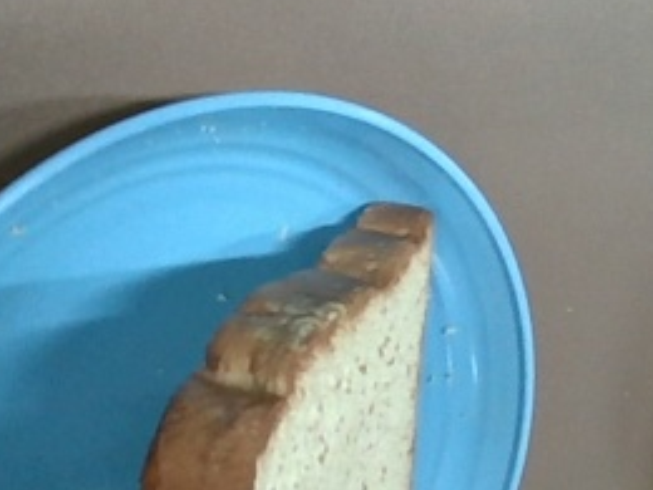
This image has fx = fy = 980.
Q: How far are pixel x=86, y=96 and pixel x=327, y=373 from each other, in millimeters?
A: ~82 millimeters
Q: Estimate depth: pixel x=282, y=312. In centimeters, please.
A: It's 18.7 centimeters away.
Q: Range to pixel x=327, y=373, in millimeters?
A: 185 millimeters.
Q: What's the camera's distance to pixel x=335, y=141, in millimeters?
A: The camera is 245 millimeters from pixel x=335, y=141.
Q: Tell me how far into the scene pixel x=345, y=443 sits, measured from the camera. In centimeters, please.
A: I'd estimate 19.9 centimeters.
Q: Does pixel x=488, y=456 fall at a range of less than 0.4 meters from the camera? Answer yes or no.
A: Yes.
